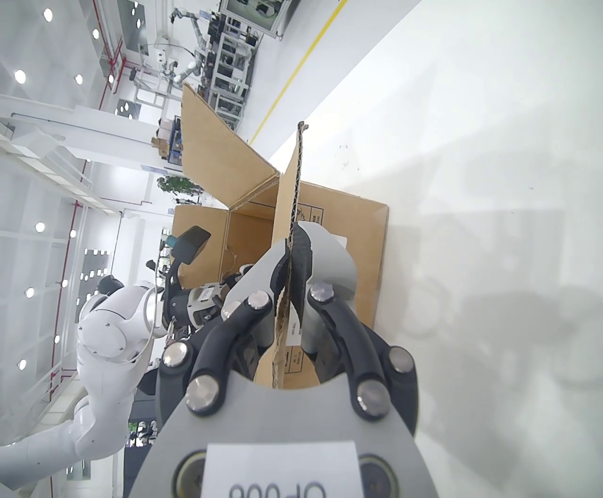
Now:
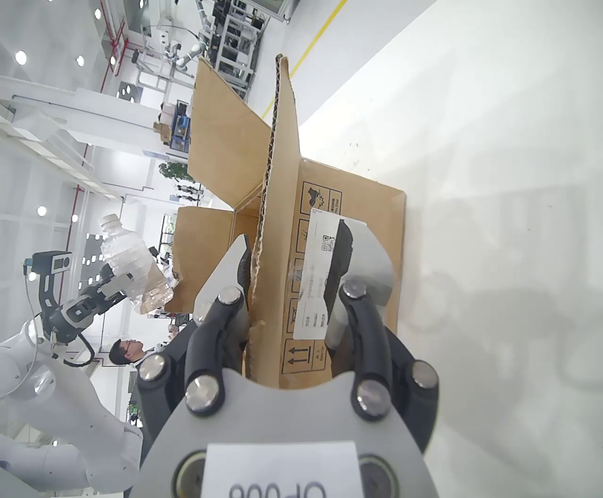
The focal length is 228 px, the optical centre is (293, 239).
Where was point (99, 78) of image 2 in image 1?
[98, 96]
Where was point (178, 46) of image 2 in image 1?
[174, 64]
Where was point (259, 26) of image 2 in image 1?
[253, 43]
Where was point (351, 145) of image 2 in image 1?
[340, 151]
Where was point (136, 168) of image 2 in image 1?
[135, 182]
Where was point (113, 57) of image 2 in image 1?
[111, 76]
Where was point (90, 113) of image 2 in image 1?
[88, 130]
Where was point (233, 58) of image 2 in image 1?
[229, 74]
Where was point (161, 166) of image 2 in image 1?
[159, 180]
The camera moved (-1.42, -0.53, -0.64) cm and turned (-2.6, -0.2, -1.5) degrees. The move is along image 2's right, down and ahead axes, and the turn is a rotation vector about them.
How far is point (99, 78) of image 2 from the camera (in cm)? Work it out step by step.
In image 1: (98, 96)
Lens distortion: too large to triangulate
Estimated depth ≈ 576.9 cm
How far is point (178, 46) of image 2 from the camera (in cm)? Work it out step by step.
In image 1: (174, 64)
Lens distortion: too large to triangulate
Estimated depth ≈ 422.3 cm
